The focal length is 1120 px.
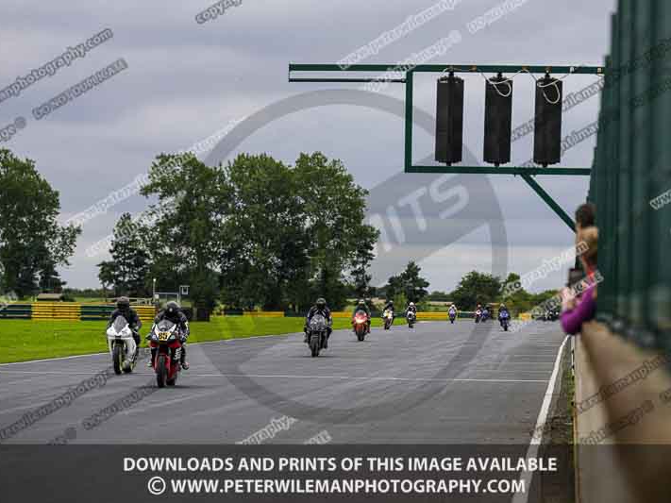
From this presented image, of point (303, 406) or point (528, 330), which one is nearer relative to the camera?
point (303, 406)

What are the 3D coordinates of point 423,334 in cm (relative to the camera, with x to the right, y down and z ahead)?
(436, 413, 5545)

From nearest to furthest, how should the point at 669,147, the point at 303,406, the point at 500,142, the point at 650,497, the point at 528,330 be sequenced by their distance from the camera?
the point at 650,497 → the point at 669,147 → the point at 303,406 → the point at 500,142 → the point at 528,330

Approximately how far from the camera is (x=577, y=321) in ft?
19.2

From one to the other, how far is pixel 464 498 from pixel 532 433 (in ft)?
16.0

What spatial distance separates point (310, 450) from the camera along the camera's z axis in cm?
1102

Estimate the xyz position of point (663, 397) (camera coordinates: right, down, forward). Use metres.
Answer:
(0.80, 0.36, 2.73)

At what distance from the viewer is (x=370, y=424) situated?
13.8 m

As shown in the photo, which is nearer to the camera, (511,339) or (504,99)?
(504,99)

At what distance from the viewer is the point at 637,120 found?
17.9 ft

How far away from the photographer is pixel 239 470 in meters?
9.54

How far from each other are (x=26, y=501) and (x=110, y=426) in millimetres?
5173

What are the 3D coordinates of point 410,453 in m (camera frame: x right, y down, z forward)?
(0.73, 1.97, 10.86)

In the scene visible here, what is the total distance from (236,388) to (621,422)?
16046 mm

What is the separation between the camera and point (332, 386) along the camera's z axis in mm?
20000

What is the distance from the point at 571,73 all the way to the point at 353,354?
14244 mm

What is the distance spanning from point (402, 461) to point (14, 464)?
3458mm

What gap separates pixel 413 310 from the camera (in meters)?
74.4

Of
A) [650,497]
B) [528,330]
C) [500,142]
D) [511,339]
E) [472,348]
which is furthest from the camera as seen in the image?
[528,330]

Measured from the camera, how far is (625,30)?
6.68m

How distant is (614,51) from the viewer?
796 centimetres

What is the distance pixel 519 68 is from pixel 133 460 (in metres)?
13.4

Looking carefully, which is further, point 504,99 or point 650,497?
point 504,99
